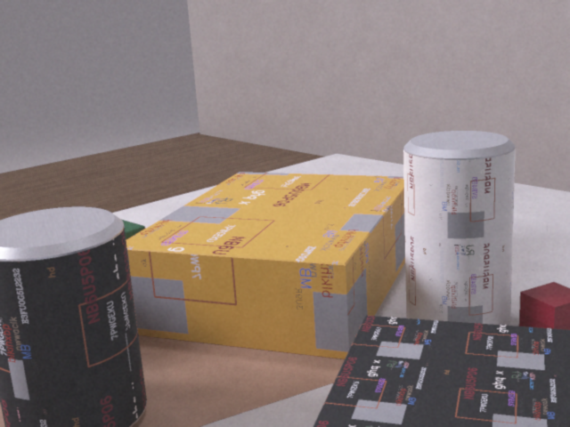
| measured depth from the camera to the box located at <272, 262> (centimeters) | 45 |
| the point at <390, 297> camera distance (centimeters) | 53 |
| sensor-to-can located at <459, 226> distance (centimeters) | 44 |
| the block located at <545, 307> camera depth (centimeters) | 44 |
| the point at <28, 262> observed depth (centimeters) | 34 |
